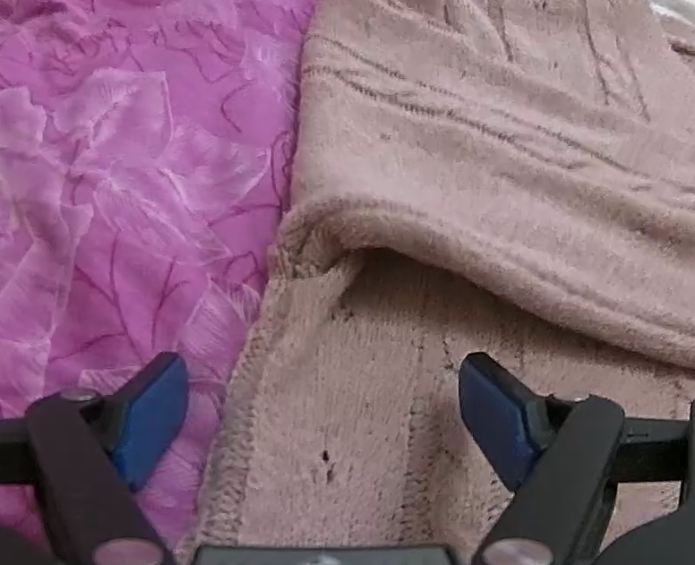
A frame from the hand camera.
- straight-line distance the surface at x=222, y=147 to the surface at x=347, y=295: 7.4 cm
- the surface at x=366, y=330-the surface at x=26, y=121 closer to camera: the surface at x=366, y=330
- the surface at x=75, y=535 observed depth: 6.5 cm
